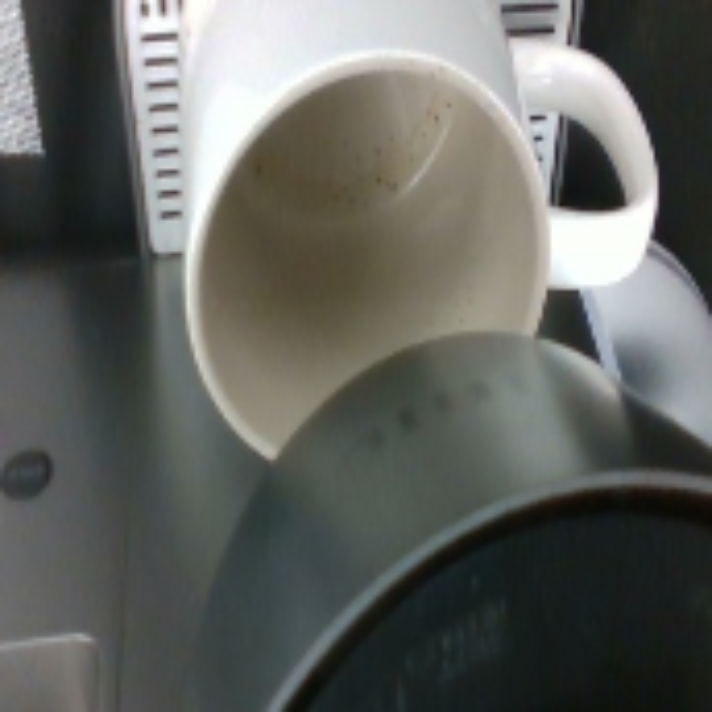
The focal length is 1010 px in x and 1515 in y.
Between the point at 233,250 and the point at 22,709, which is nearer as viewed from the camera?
the point at 22,709

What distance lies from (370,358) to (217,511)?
0.057 meters

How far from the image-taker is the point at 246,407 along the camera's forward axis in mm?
282

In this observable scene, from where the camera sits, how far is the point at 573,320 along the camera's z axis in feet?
1.110

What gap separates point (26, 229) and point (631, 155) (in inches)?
8.32

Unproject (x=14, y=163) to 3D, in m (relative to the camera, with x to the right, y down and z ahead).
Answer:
(-0.120, -0.045, 0.361)

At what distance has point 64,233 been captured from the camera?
1.216 ft

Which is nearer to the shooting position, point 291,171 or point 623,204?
point 291,171

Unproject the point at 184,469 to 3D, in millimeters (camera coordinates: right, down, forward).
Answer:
(-51, 23, 304)

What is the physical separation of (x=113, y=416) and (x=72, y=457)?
0.053 feet

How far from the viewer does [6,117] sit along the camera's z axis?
354 mm

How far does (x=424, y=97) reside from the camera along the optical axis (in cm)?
33.6

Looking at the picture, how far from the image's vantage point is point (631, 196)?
0.293 m

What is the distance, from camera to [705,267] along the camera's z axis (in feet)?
1.361

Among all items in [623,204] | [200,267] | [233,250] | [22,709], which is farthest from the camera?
[623,204]

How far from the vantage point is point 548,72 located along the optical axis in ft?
1.032

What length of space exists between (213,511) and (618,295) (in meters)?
0.161

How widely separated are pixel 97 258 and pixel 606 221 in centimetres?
18.3

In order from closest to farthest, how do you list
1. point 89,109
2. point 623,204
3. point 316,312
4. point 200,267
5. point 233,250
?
point 200,267, point 233,250, point 316,312, point 89,109, point 623,204

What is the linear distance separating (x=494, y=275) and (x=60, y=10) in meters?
0.157

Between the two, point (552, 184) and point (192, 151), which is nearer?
point (192, 151)

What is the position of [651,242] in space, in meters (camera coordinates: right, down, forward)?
(0.112, -0.029, 0.385)

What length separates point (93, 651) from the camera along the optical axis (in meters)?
0.274
